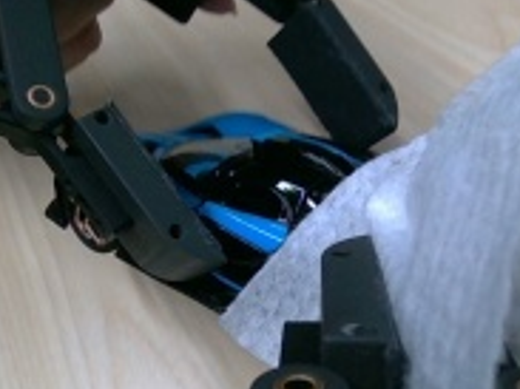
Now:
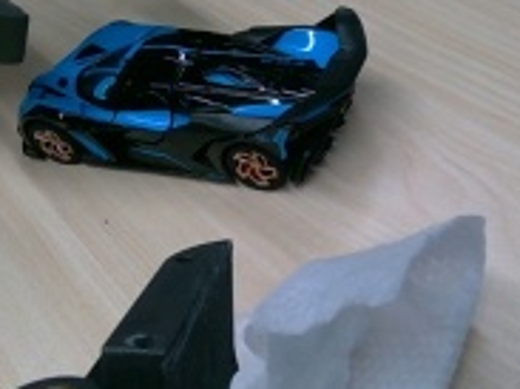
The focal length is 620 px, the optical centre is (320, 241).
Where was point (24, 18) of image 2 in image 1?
moved
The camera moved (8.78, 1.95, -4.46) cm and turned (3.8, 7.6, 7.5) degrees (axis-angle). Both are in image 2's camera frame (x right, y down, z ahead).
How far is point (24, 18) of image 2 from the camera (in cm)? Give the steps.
Same point in image 1: it moved, so can't triangulate
Estimated depth ≈ 19.4 cm
